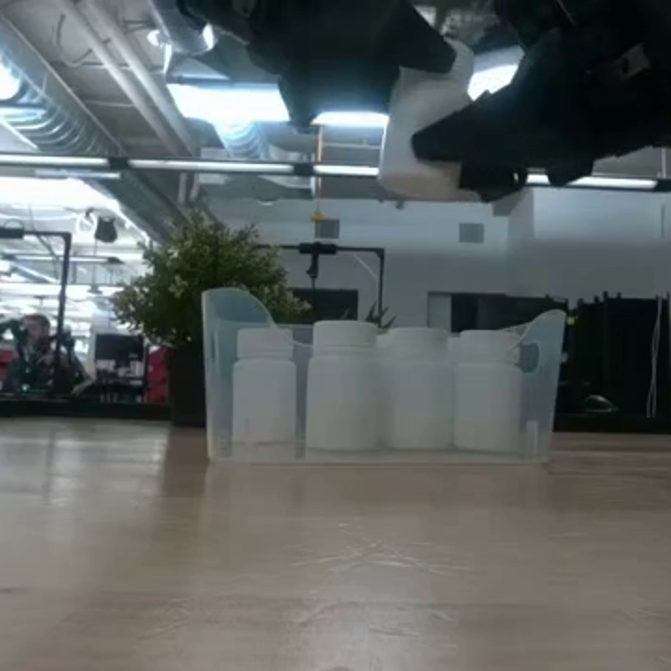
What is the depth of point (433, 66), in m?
0.283
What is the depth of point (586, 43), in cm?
29.6
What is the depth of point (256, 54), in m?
0.328
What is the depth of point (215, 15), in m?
0.309
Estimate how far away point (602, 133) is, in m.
0.277
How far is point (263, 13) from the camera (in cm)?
29.9
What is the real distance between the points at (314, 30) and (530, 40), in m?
0.134
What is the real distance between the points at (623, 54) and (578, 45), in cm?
3.8
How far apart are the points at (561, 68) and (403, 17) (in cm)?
7.5
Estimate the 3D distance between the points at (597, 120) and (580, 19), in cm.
6.5
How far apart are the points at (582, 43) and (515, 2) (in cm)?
5.4
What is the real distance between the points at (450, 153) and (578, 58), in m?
0.069
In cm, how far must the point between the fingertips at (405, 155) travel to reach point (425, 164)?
2.3
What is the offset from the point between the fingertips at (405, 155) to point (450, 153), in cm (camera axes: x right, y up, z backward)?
2.0, -0.5, 1.9
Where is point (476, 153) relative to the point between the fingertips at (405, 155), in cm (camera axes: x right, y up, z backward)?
3.2, -0.5, 2.0
